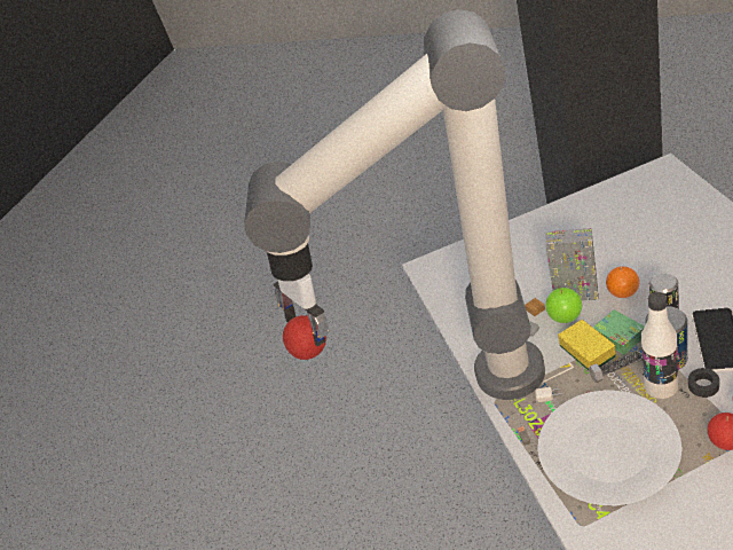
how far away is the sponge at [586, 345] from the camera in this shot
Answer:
1.60 m
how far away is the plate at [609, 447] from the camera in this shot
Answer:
1.45 m
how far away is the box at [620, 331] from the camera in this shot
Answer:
1.61 m
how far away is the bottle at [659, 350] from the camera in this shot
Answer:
1.42 m
